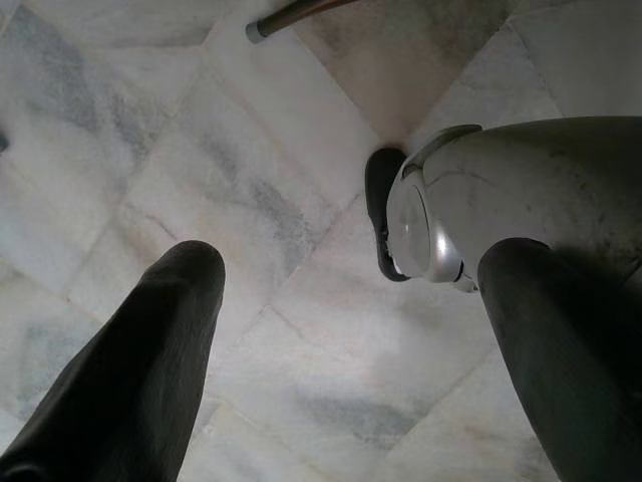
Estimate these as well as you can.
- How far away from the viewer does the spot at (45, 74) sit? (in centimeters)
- around 59.3 cm
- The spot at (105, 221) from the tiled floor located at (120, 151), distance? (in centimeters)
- around 11.4 cm
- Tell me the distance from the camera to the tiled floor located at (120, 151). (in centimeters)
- around 61.1 cm
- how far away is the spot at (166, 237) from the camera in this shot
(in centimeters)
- around 63.6 cm
